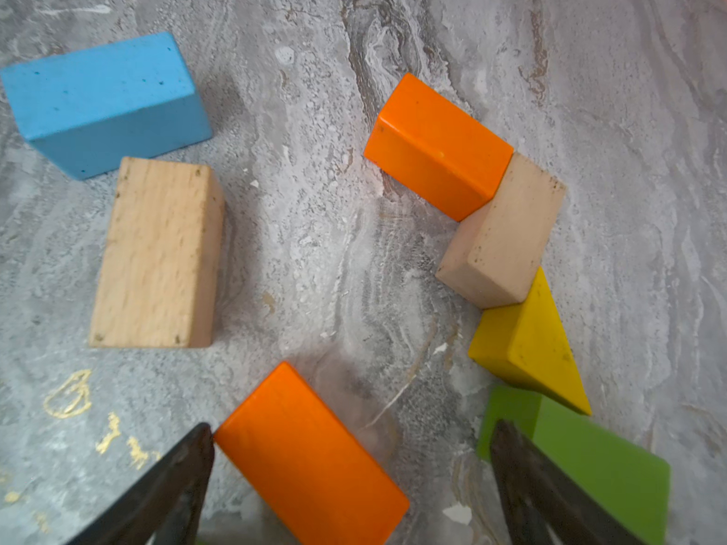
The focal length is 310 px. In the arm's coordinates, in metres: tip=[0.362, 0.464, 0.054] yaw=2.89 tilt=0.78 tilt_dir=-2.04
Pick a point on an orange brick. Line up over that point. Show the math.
Orange brick: pixel (308, 460)
Going straight down, the gripper lands at: (353, 436)
Offset right in the picture ≈ -0.014 m
Offset up in the picture ≈ -0.007 m
Picture right, in the arm's axes = (cos(yaw), sin(yaw)) = (cos(2.89), sin(2.89)) = (-0.969, 0.249)
Picture up, in the arm's axes = (-sin(yaw), cos(yaw)) = (-0.249, -0.969)
Move = offset right · picture right + offset up · picture up = -0.014 · (-0.969, 0.249) + (-0.007) · (-0.249, -0.969) = (0.015, 0.003) m
Goal = tip + move = (0.362, 0.464) + (0.015, 0.003) = (0.377, 0.467) m
Distance to move = √(0.015² + 0.003²) = 0.015 m
Already lined up (within 0.02 m)? 0.015 < 0.02, so yes
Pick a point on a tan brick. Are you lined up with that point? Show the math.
Tan brick: pixel (158, 253)
Going straight down, the gripper lands at: (353, 436)
Offset right in the picture ≈ -0.066 m
Offset up in the picture ≈ 0.052 m
Picture right, in the arm's axes = (cos(yaw), sin(yaw)) = (cos(2.89), sin(2.89)) = (-0.969, 0.249)
Picture up, in the arm's axes = (-sin(yaw), cos(yaw)) = (-0.249, -0.969)
Move = offset right · picture right + offset up · picture up = -0.066 · (-0.969, 0.249) + 0.052 · (-0.249, -0.969) = (0.051, -0.067) m
Goal = tip + move = (0.362, 0.464) + (0.051, -0.067) = (0.413, 0.397) m
Distance to move = √(0.051² + (-0.067)²) = 0.084 m
Lined up (within 0.02 m)? 0.084 ≥ 0.02, so no
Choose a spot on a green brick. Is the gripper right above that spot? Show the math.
Green brick: pixel (603, 460)
Going straight down, the gripper lands at: (353, 436)
Offset right in the picture ≈ 0.095 m
Offset up in the picture ≈ -0.011 m
Picture right, in the arm's axes = (cos(yaw), sin(yaw)) = (cos(2.89), sin(2.89)) = (-0.969, 0.249)
Picture up, in the arm's axes = (-sin(yaw), cos(yaw)) = (-0.249, -0.969)
Move = offset right · picture right + offset up · picture up = 0.095 · (-0.969, 0.249) + (-0.011) · (-0.249, -0.969) = (-0.089, 0.034) m
Goal = tip + move = (0.362, 0.464) + (-0.089, 0.034) = (0.273, 0.498) m
Distance to move = √((-0.089)² + 0.034²) = 0.095 m
Lined up (within 0.02 m)? 0.095 ≥ 0.02, so no
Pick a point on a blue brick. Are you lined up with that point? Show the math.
Blue brick: pixel (105, 100)
Going straight down, the gripper lands at: (353, 436)
Offset right in the picture ≈ -0.091 m
Offset up in the picture ≈ 0.102 m
Picture right, in the arm's axes = (cos(yaw), sin(yaw)) = (cos(2.89), sin(2.89)) = (-0.969, 0.249)
Picture up, in the arm's axes = (-sin(yaw), cos(yaw)) = (-0.249, -0.969)
Move = offset right · picture right + offset up · picture up = -0.091 · (-0.969, 0.249) + 0.102 · (-0.249, -0.969) = (0.063, -0.121) m
Goal = tip + move = (0.362, 0.464) + (0.063, -0.121) = (0.425, 0.343) m
Distance to move = √(0.063² + (-0.121)²) = 0.136 m
Lined up (within 0.02 m)? 0.136 ≥ 0.02, so no
